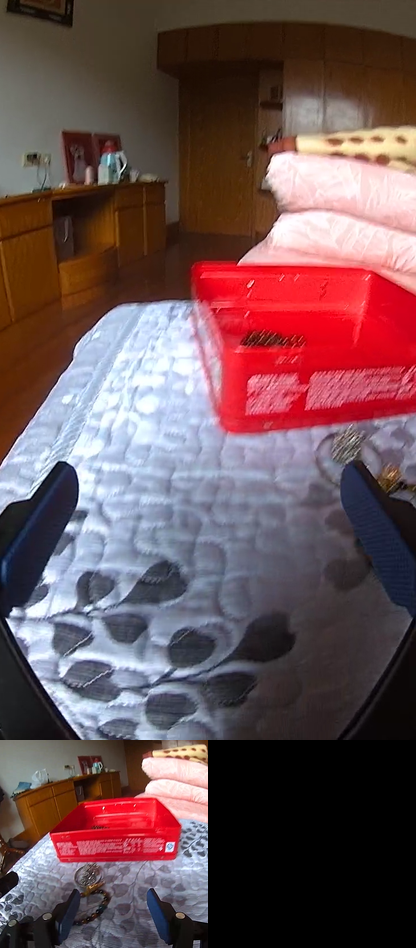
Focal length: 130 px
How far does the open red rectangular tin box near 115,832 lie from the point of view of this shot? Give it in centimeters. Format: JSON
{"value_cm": 20.8}
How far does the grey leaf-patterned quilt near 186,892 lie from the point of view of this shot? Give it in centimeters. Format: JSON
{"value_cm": 15.3}
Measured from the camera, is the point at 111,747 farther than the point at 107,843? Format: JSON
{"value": true}
